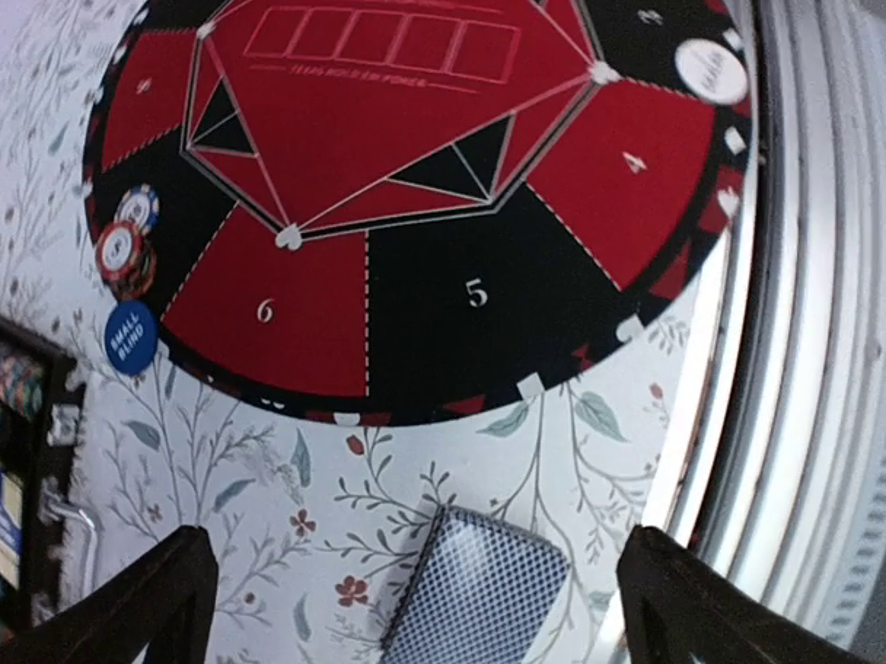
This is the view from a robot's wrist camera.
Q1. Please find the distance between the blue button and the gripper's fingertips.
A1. Around 26.1 centimeters.

